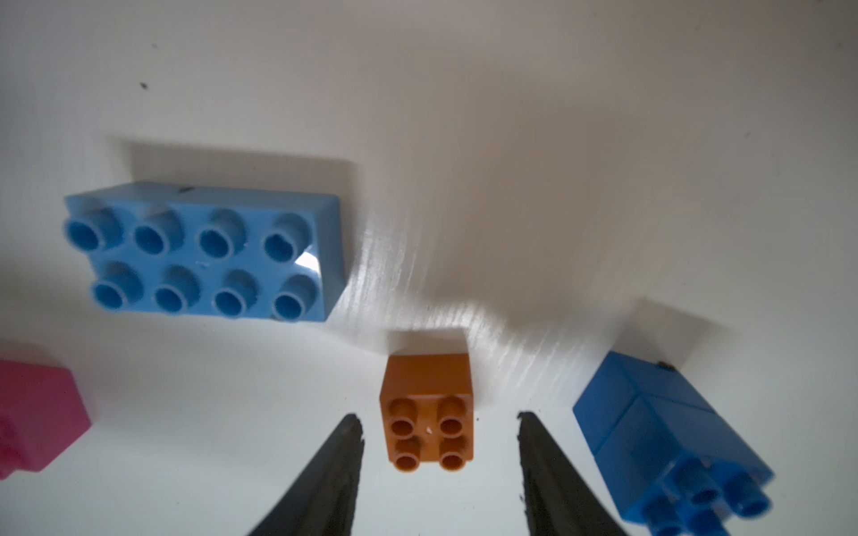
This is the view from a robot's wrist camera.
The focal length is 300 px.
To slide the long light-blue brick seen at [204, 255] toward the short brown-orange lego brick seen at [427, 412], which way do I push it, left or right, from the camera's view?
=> right
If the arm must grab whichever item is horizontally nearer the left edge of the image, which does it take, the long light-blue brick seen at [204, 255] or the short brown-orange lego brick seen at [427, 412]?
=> the long light-blue brick
